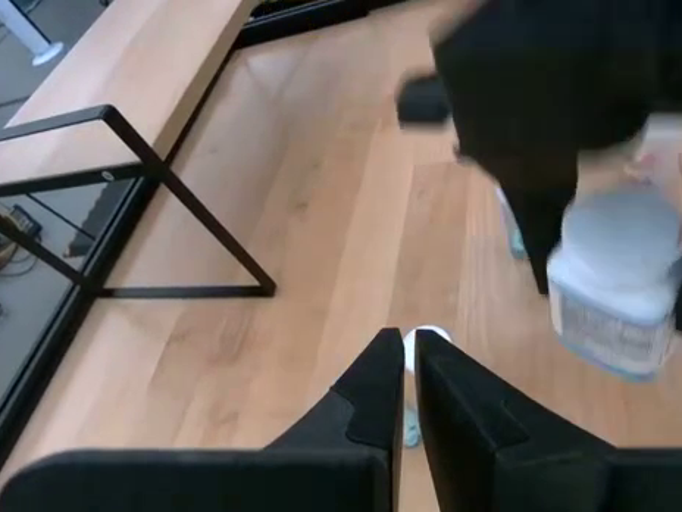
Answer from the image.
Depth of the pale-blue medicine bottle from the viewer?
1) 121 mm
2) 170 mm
2
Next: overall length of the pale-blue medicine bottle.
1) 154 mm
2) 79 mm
2
